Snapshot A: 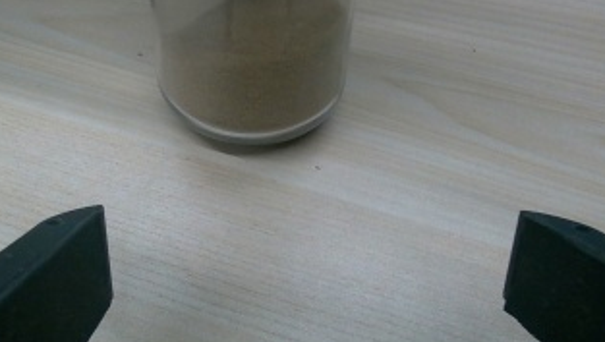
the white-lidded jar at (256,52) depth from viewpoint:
4 inches
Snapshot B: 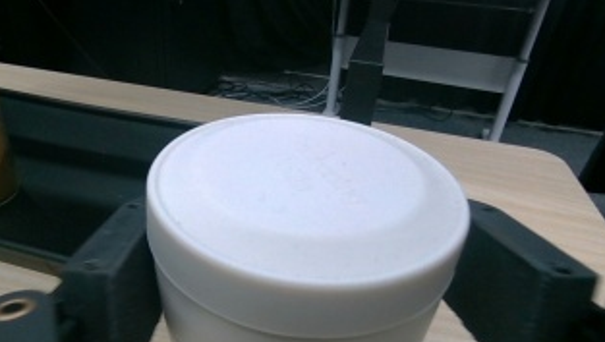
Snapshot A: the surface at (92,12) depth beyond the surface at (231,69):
2 inches
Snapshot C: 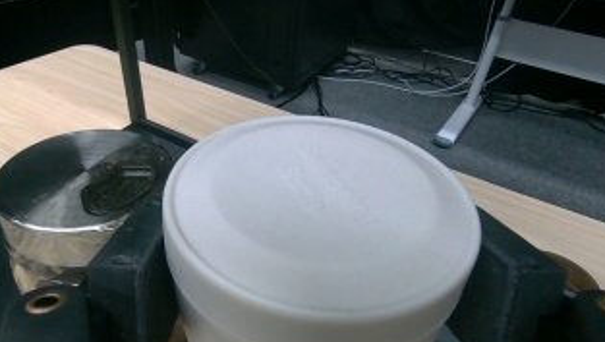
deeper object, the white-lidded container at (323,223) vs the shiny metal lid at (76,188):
the shiny metal lid
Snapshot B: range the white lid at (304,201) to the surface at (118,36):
78 inches
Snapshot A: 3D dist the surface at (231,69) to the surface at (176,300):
2 inches
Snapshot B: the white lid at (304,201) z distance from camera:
3 inches
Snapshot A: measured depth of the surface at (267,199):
5 inches
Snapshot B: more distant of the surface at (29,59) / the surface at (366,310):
the surface at (29,59)
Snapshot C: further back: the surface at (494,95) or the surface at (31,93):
the surface at (494,95)
